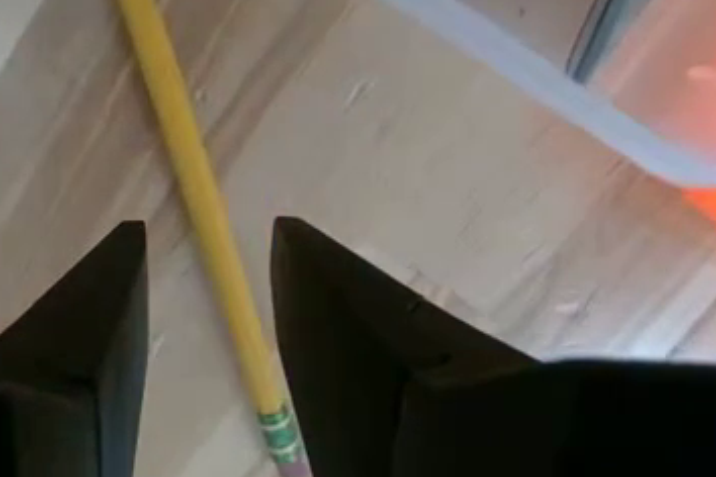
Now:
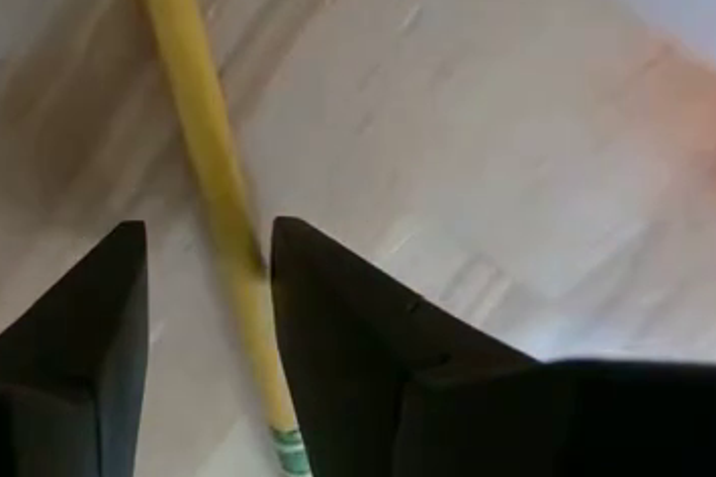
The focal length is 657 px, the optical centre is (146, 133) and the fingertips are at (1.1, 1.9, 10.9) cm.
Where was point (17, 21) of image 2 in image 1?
[52, 102]
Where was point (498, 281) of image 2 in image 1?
[437, 295]
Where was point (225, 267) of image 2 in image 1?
[217, 291]
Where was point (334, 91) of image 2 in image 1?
[297, 150]
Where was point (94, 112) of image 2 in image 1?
[110, 170]
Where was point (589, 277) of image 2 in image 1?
[512, 293]
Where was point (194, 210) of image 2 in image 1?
[189, 243]
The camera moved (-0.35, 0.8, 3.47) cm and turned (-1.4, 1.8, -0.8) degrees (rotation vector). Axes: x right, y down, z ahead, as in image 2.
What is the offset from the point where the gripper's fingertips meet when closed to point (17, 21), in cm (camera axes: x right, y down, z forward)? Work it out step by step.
Same point in image 1: (52, 102)
Lens distortion: small
Without the rotation = (52, 102) rotated by (1.4, -1.8, 0.8) degrees = (31, 84)
Shift in y = 84 - 21 = 63 px
Pixels from centre = 84 - 133 = -49 px
Depth = (focal length × move down - pixels from centre × move ahead) / shift = (657 × 0.8 - (-49) × 3.47) / 63 = (525.6 - (-170.03)) / 63 = 695.63 / 63 = 11.0 cm
Right of the camera = (x - centre x) × depth / focal length = (17 - 146) × 11.0 / 657 = -2.2 cm
Down from the camera = (y - centre y) × depth / focal length = (21 - 133) × 11.0 / 657 = -1.9 cm
Offset = (right, down, depth) - fingertips = (-2.2, -1.9, 11.0) - (1.1, 1.9, 10.9) = (-3.3, -3.8, 0.1) cm
Would the fingertips close on that exact spot? no
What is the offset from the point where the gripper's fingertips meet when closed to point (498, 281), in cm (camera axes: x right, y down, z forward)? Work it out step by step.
Same point in image 1: (437, 295)
Lens distortion: small
Without the rotation = (437, 295) rotated by (1.4, -1.8, 0.8) degrees = (409, 280)
Shift in x = 409 - 498 = -89 px
Pixels from centre = 409 - 146 = 263 px
Depth = (focal length × move right - pixels from centre × move ahead) / shift = (657 × (-0.35) - 263 × 3.47) / (-89) = (-229.95 - 912.61) / (-89) = -1142.56 / (-89) = 12.8 cm
Right of the camera = (x - centre x) × depth / focal length = (498 - 146) × 12.8 / 657 = 6.9 cm
Down from the camera = (y - centre y) × depth / focal length = (281 - 133) × 12.8 / 657 = 2.9 cm
Offset = (right, down, depth) - fingertips = (6.9, 2.9, 12.8) - (1.1, 1.9, 10.9) = (5.8, 1.0, 1.9) cm
Would the fingertips close on that exact spot? no
